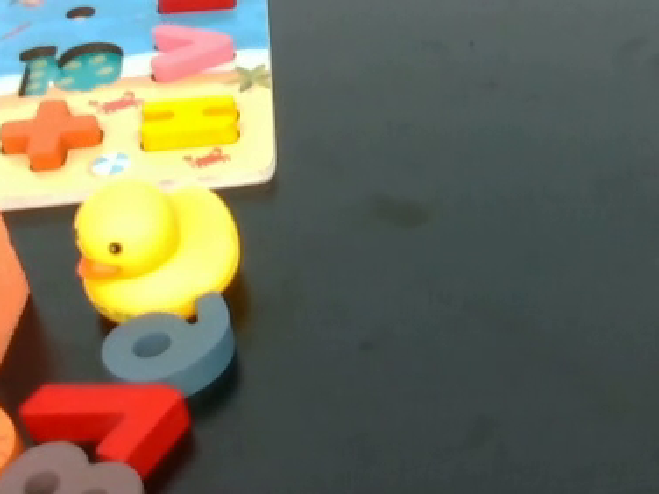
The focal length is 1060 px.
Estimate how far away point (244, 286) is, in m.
0.32
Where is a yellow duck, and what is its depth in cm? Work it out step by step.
Location: (156, 249)
Opposite edges: (81, 252), (237, 244)
Apparent size = √((237 − 81)² + (252 − 244)²) = 156 px
Physical size ≈ 4.3 cm
Depth = focal length × physical size / apparent size = 1060 × 4.3 / 156 = 29.2 cm
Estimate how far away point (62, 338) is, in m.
0.31
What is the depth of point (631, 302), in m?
0.32
